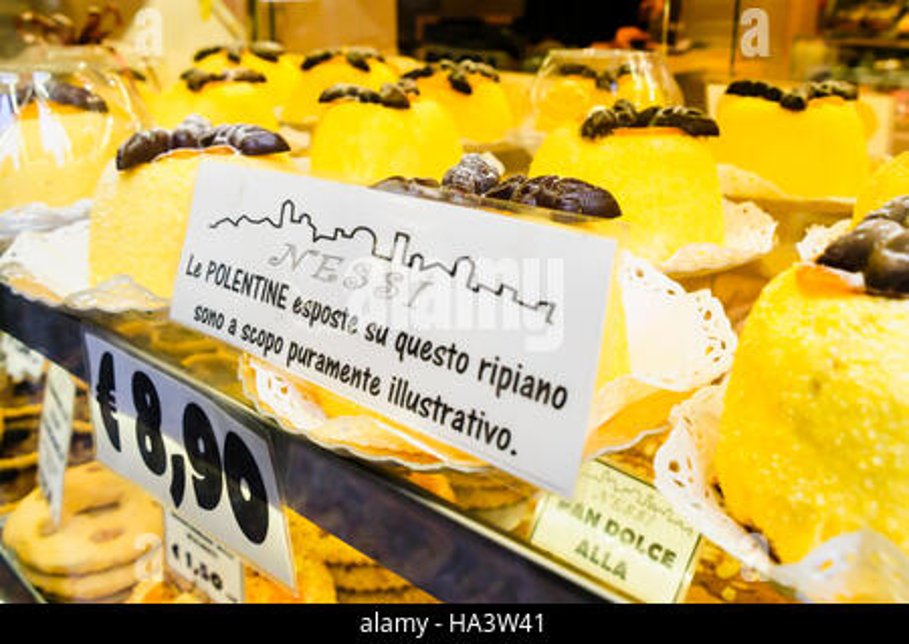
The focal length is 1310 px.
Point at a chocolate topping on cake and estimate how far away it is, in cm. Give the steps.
Position in the image: (510, 190)
Edge pixels: (376, 184), (617, 202)
Apparent span = √((617 − 376)² + (202 − 184)²) = 242 px
True span ≈ 7.7 cm
Distance from the camera = focal length × true span ÷ apparent span = 1310 × 7.7 ÷ 242 = 41.7 cm
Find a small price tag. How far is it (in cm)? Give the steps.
Position in the image: (188, 457)
Edge pixels: (85, 354), (293, 572)
Apparent span = √((293 − 85)² + (572 − 354)²) = 301 px
True span ≈ 10.3 cm
Distance from the camera = focal length × true span ÷ apparent span = 1310 × 10.3 ÷ 301 = 44.8 cm
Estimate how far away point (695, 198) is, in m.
0.579
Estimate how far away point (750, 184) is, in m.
0.694
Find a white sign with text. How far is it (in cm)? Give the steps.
Position in the image: (409, 307)
Edge pixels: (190, 227), (594, 380)
Apparent span = √((594 − 190)² + (380 − 227)²) = 432 px
True span ≈ 12.1 cm
Distance from the camera = focal length × true span ÷ apparent span = 1310 × 12.1 ÷ 432 = 36.7 cm
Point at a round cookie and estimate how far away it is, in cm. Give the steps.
Position in the image: (89, 580)
Edge pixels: (35, 586), (160, 556)
Apparent span = √((160 − 35)² + (586 − 556)²) = 129 px
True span ≈ 5.9 cm
Distance from the camera = focal length × true span ÷ apparent span = 1310 × 5.9 ÷ 129 = 59.9 cm
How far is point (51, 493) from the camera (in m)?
0.610
